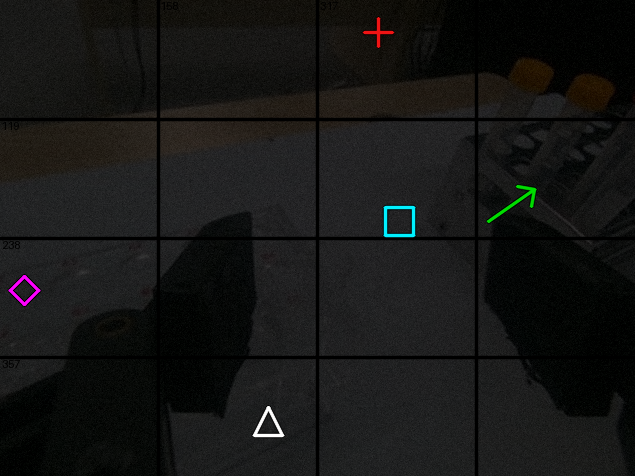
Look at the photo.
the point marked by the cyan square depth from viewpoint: 32 cm
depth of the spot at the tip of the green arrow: 25 cm
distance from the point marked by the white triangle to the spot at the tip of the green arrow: 19 cm
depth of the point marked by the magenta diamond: 16 cm
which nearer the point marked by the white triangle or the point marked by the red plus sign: the point marked by the white triangle
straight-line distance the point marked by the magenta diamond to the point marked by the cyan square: 24 cm
